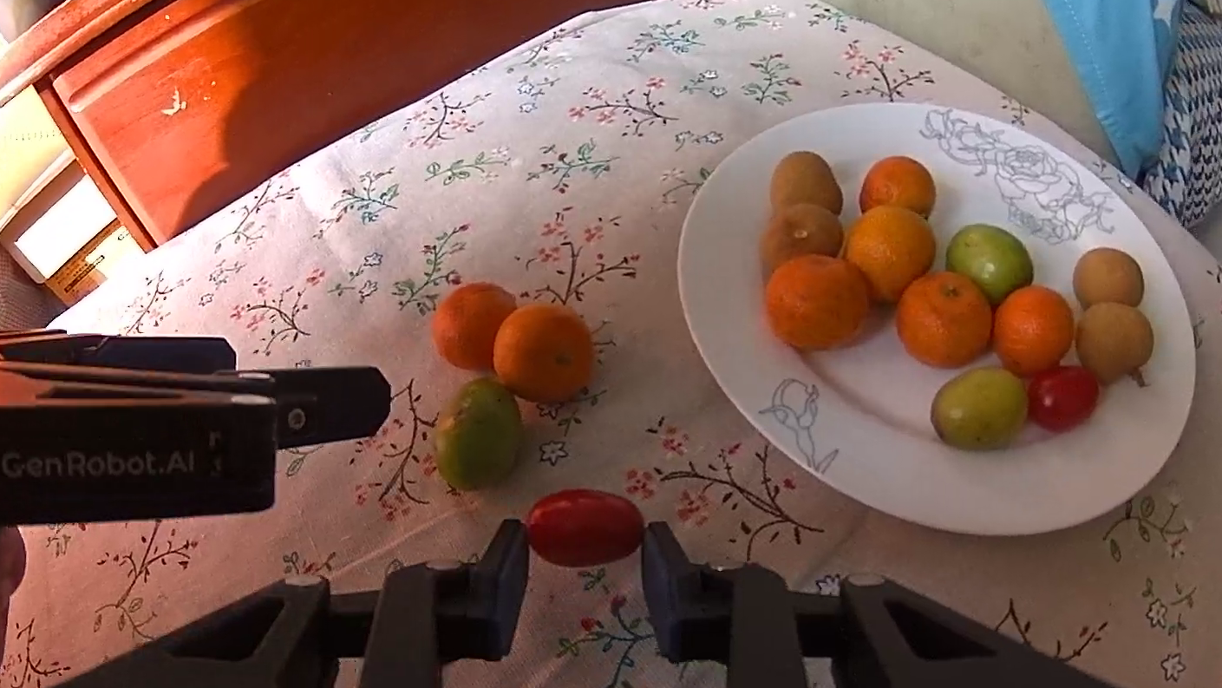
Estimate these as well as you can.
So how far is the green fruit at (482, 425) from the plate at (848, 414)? 4.3 inches.
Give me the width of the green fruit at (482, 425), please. 1.0 inches.
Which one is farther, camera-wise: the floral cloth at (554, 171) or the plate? The floral cloth.
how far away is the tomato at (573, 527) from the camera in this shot 5.4 inches.
